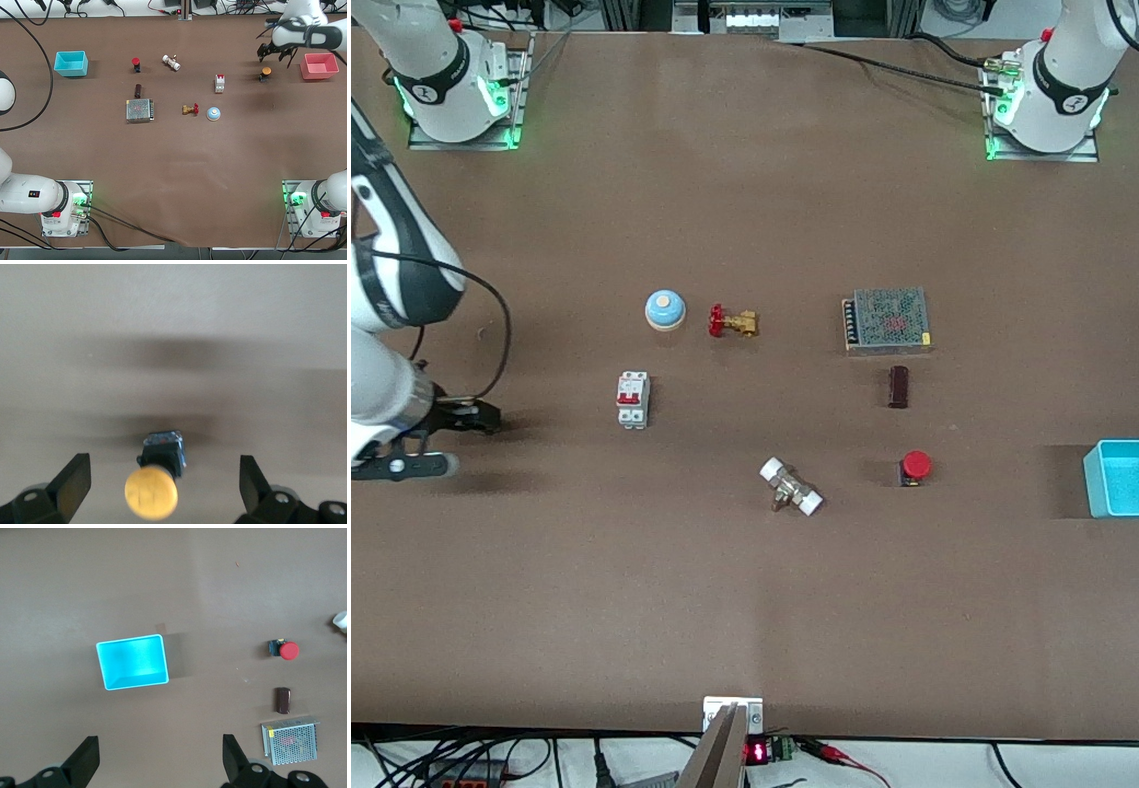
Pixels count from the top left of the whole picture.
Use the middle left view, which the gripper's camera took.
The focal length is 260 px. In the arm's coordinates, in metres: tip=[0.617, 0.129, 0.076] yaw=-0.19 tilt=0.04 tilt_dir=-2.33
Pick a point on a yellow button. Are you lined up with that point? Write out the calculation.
Yellow button: pixel (153, 486)
Where the gripper would land: (174, 417)
Offset right in the image: about -0.011 m
Offset up in the image: about -0.022 m
Image right, in the arm's axes = (cos(yaw), sin(yaw)) = (cos(-0.19), sin(-0.19)) = (0.982, -0.189)
Image up, in the arm's axes = (-sin(yaw), cos(yaw)) = (0.189, 0.982)
Move = offset right * image right + offset up * image up = -0.011 * (0.982, -0.189) + (-0.022) * (0.189, 0.982) = (-0.015, -0.020) m
Goal = tip + move = (0.617, 0.129) + (-0.015, -0.020) = (0.602, 0.109) m
Length of the move = sqrt((-0.015)^2 + (-0.020)^2) = 0.025 m
Lined up (within 0.02 m)? 0.025 >= 0.02, so no
